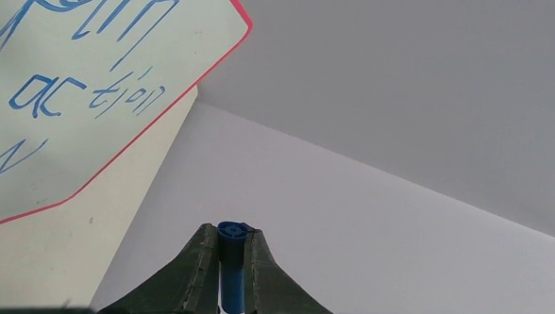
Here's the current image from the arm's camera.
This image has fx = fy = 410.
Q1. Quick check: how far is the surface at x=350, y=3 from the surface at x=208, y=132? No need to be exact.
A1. About 0.47m.

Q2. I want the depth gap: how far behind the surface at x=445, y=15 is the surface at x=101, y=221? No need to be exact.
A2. About 0.10m.

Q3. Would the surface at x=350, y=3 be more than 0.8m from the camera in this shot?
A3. No.

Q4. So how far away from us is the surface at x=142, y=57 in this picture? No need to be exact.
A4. About 0.30m.

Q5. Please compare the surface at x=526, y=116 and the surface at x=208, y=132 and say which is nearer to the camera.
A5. The surface at x=526, y=116.

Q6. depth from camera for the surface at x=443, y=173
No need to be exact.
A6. About 0.87m.

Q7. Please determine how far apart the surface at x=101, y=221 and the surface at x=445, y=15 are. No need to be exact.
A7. About 0.59m.

